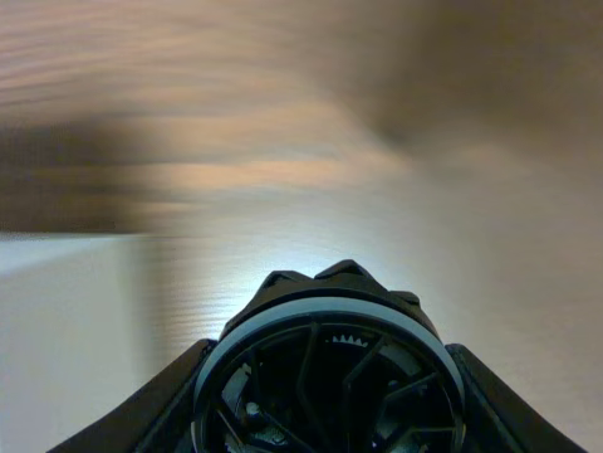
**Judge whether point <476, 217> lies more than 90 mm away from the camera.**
yes

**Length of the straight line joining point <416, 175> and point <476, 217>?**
roughly 35 mm

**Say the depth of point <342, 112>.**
Point <342, 112> sits about 196 mm away.

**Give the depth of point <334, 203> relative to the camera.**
The depth is 203 mm.

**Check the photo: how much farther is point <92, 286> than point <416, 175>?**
Just about 48 mm.

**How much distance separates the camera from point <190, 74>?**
About 210 mm.

